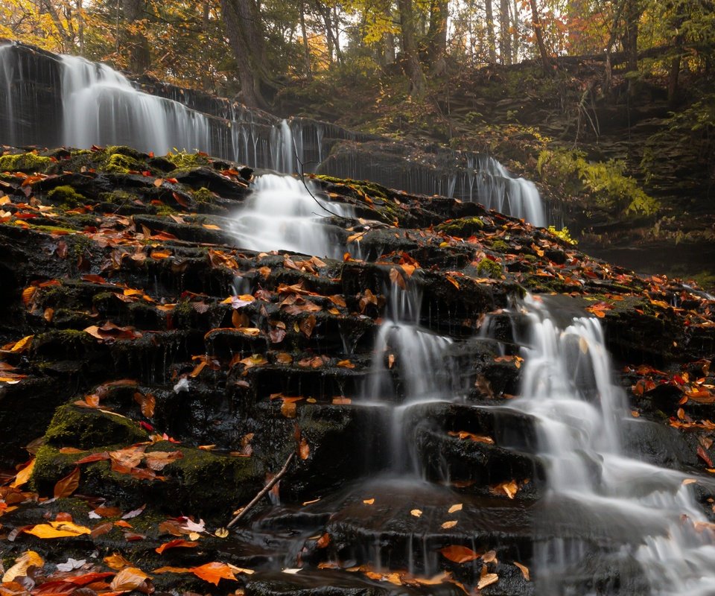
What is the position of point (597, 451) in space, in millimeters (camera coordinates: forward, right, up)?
(4176, 2137, -1368)

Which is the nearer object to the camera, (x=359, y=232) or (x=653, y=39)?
(x=359, y=232)

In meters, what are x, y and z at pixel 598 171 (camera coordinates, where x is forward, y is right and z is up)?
(12.88, 6.61, 3.46)

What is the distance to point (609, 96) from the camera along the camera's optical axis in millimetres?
15078

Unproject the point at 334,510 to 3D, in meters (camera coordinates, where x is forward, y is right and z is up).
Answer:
(2.97, -0.15, -1.35)

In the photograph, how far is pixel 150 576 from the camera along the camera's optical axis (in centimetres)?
214

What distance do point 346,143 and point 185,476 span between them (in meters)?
11.6

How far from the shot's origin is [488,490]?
330cm

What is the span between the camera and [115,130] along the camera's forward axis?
37.2 feet

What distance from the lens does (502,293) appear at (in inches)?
217

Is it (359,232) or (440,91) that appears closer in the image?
(359,232)

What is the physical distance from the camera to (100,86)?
1142 cm

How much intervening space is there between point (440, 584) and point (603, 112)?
54.0 feet

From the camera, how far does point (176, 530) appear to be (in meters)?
2.54

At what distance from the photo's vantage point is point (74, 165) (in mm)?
7312

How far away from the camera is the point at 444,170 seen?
12648mm

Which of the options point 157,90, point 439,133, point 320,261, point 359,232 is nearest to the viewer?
point 320,261

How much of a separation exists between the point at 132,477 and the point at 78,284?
2004mm

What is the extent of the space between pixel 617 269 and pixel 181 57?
1692 cm

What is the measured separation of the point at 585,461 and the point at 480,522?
4.40 ft

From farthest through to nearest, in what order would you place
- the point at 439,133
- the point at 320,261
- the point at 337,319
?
the point at 439,133 → the point at 320,261 → the point at 337,319

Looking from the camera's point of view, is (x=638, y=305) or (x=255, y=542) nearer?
(x=255, y=542)

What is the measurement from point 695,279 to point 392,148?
8.82 meters
